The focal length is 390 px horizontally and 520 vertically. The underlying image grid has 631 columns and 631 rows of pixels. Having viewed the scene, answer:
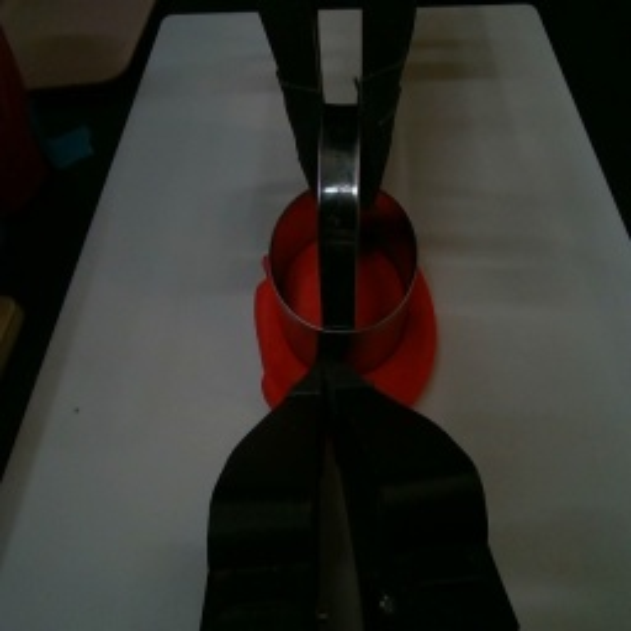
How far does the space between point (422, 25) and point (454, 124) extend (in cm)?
8.1

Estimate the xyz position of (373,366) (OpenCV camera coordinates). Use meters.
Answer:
(0.022, 0.014, 0.144)

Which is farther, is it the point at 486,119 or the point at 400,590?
the point at 486,119

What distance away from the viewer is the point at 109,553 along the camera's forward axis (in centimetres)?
12.9

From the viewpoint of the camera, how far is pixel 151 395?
153 millimetres

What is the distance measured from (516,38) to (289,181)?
17.4cm

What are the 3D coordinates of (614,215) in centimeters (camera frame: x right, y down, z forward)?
(14.3, -3.6, 18.2)

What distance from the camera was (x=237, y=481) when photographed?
7.5 centimetres

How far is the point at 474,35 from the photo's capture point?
251mm

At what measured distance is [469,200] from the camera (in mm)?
190

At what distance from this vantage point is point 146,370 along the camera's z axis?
15.8cm

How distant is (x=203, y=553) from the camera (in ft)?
0.42

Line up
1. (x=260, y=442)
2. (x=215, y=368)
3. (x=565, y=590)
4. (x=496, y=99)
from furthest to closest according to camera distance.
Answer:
(x=496, y=99)
(x=215, y=368)
(x=565, y=590)
(x=260, y=442)

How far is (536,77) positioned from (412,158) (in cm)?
9.7

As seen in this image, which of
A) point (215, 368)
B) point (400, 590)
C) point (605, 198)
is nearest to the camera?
point (400, 590)

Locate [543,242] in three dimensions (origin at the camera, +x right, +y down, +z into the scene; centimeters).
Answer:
(10.6, -2.5, 17.7)

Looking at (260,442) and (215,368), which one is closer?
(260,442)

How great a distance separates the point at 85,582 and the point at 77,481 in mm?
27

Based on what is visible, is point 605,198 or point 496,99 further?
point 496,99

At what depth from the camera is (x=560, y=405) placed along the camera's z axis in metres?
0.14

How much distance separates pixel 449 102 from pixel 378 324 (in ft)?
0.48

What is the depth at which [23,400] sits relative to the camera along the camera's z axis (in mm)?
155

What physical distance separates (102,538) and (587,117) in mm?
279
